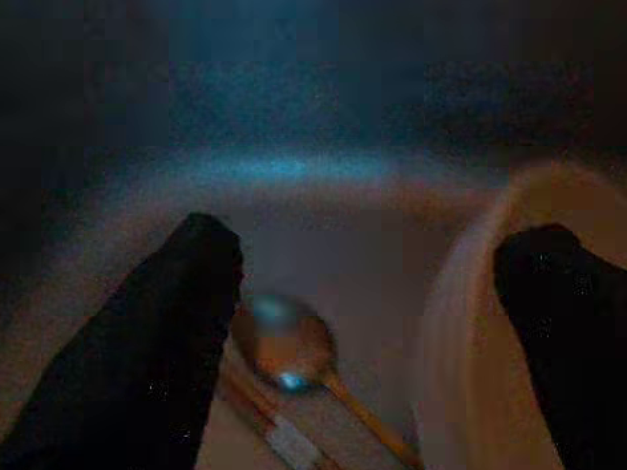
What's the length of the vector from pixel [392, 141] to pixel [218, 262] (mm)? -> About 204 millimetres.
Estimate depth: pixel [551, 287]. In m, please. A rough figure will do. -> About 0.09 metres.
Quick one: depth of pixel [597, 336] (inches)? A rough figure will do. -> About 3 inches.
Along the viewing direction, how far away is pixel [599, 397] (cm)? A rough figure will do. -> About 7 centimetres.
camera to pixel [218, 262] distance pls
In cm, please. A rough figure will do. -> About 10 centimetres.
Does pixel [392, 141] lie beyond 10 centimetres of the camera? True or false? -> True.
